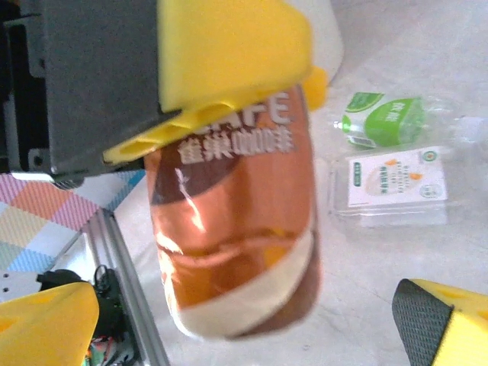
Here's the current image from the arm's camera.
Operator: If your eyes travel up the frame, which of the green-label bottle seen at (377, 118) or the brown-label bottle seen at (229, 229) is the final one they meet?
(a) the green-label bottle (b) the brown-label bottle
Robot: a
Operator: Is it true that the green-label bottle seen at (377, 118) is anywhere but the right half of the image?
(a) yes (b) no
Robot: b
Operator: Turn the image a quarter turn anticlockwise: which of the brown-label bottle seen at (229, 229) or the green-label bottle seen at (377, 118) is then nearer the left-hand edge?
(a) the green-label bottle (b) the brown-label bottle
Robot: a
Operator: If a robot asked for the rightmost of the green-label bottle seen at (377, 118) and the brown-label bottle seen at (229, 229) picked the green-label bottle seen at (377, 118), did it make a mistake?
(a) no (b) yes
Robot: a
Operator: Would the white-label bottle seen at (390, 179) have to move leftward in the image to sit directly above or below the brown-label bottle seen at (229, 229)?
(a) yes (b) no
Robot: a
Operator: Would the green-label bottle seen at (377, 118) take up less of the picture if it were relocated to the brown-label bottle seen at (229, 229)'s position?
(a) no (b) yes
Robot: a
